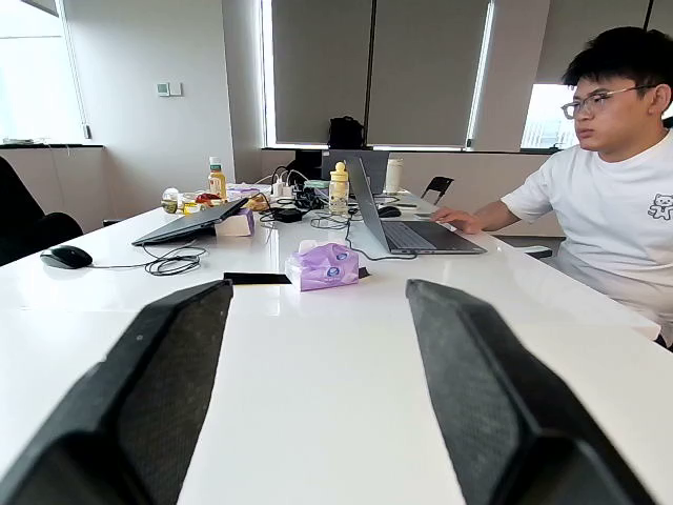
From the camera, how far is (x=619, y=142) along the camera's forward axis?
2.378 ft

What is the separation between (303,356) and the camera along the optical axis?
1.270ft

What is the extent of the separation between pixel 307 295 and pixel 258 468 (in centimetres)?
31.7

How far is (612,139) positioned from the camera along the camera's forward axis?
724mm

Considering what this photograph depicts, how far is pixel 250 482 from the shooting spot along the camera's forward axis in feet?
0.792

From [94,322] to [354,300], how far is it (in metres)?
0.382

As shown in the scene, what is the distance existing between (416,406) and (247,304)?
30.5cm

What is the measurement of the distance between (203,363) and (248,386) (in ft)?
0.918

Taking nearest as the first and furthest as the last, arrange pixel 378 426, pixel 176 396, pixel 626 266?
pixel 176 396 → pixel 378 426 → pixel 626 266

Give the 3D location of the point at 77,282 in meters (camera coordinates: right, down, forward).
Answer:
(-0.451, 0.022, 0.577)

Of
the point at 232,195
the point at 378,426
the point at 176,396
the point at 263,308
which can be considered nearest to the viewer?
the point at 176,396

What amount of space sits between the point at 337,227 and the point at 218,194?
508 mm

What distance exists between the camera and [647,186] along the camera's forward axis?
722mm

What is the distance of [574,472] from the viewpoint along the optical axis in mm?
47

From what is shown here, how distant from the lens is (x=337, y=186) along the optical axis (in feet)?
3.752

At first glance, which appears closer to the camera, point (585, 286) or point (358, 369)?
point (358, 369)

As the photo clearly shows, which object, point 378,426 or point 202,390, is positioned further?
point 378,426

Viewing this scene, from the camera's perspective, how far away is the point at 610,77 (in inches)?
27.05

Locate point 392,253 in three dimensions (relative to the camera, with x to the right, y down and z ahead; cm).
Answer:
(15.4, -4.2, 75.9)

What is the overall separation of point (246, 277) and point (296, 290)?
109 mm

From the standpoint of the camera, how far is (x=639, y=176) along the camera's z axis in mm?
729

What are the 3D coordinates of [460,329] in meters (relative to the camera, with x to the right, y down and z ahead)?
(0.028, 0.013, 0.069)

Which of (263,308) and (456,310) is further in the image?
(263,308)
